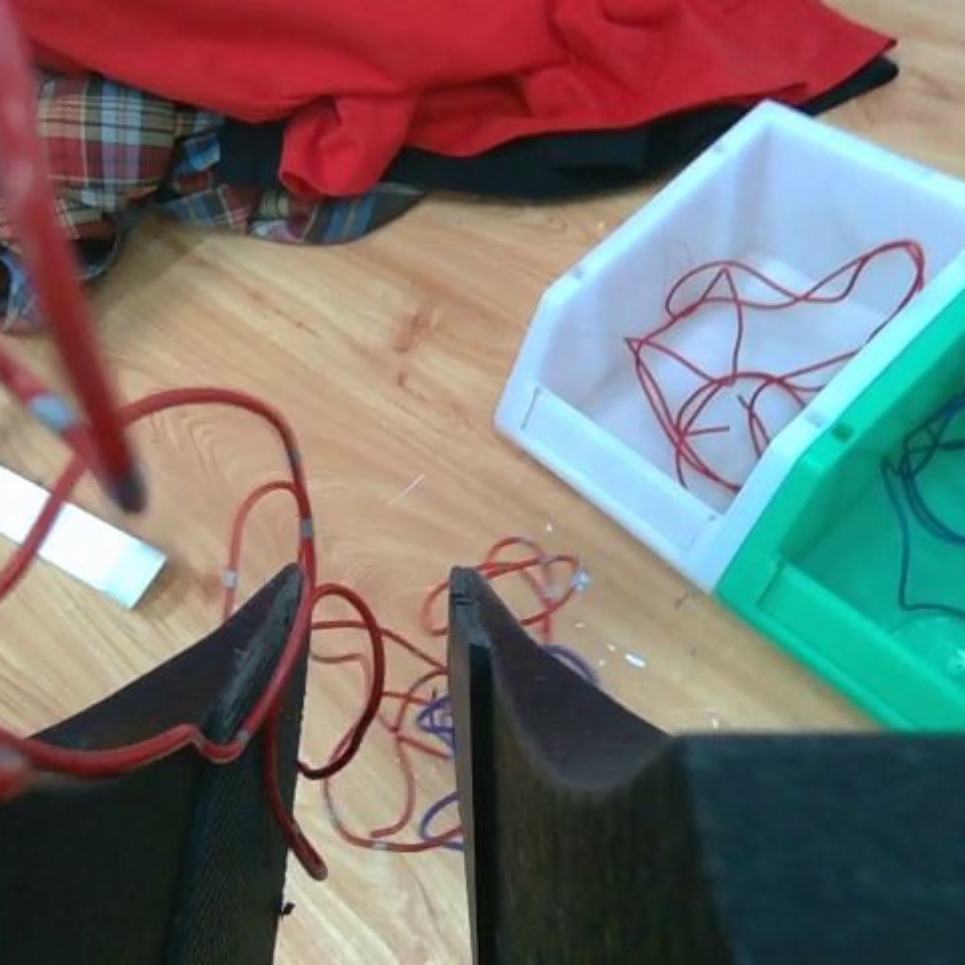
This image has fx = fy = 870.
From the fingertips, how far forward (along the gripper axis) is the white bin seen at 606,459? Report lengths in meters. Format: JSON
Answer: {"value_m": 0.152}
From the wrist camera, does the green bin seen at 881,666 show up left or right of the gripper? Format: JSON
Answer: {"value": "right"}
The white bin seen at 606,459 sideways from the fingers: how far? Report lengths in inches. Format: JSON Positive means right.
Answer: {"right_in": 3.2}
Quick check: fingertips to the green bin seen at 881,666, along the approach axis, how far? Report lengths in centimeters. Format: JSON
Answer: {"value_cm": 5.8}
